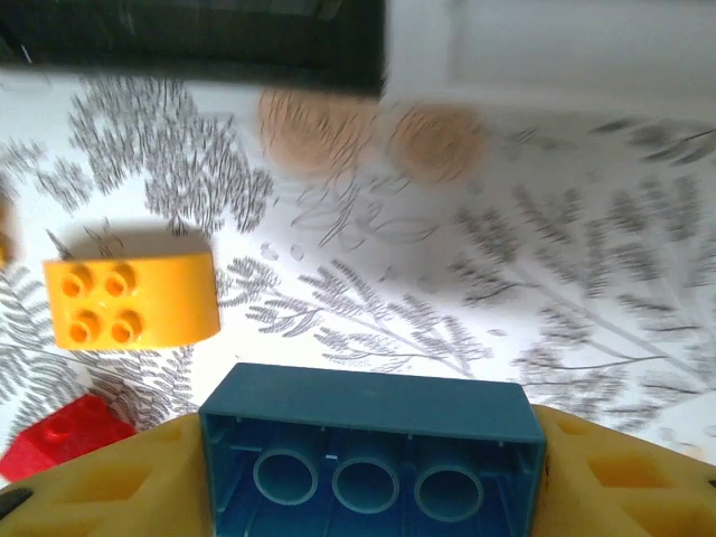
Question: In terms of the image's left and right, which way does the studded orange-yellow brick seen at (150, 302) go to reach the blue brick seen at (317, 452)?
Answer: Right.

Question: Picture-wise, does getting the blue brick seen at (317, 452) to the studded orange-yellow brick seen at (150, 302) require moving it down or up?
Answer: Up.

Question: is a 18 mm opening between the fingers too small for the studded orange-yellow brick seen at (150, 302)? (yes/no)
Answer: Yes.

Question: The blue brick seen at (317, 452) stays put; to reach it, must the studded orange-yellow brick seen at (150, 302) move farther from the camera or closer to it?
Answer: Closer.

